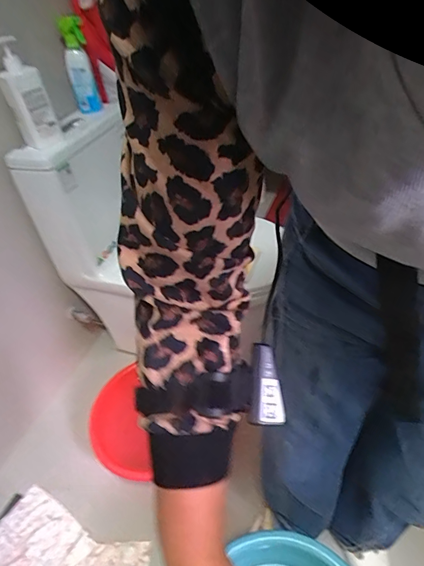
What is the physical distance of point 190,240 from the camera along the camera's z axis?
272 millimetres

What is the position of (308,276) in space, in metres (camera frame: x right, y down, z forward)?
(0.128, -0.009, 0.510)

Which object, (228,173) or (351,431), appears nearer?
(228,173)

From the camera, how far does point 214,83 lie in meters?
0.197

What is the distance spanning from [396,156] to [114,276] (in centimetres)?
102.0

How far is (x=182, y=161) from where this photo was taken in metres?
0.237

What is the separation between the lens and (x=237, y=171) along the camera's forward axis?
248 millimetres

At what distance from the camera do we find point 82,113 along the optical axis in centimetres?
95.5

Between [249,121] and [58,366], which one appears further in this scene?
[58,366]

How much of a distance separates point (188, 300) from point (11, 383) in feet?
3.625

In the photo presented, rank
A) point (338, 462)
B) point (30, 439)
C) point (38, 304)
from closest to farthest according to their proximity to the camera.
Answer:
point (338, 462) < point (38, 304) < point (30, 439)

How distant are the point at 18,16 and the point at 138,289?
2.518ft

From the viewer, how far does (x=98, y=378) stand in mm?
1489

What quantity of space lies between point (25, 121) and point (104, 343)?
0.877m

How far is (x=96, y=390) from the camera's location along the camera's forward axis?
58.44 inches

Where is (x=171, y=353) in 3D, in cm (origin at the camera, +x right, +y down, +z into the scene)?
(-3.2, 5.5, 30.3)

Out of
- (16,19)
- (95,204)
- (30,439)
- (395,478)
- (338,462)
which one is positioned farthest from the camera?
(30,439)

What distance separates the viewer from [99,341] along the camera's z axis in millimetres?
1456

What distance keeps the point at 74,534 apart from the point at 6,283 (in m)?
0.680

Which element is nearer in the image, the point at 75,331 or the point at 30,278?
the point at 30,278

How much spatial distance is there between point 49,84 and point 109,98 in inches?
7.39

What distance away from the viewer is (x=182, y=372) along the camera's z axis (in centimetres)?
29.8

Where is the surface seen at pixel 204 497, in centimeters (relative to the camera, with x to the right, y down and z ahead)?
(-0.5, 16.3, 29.3)
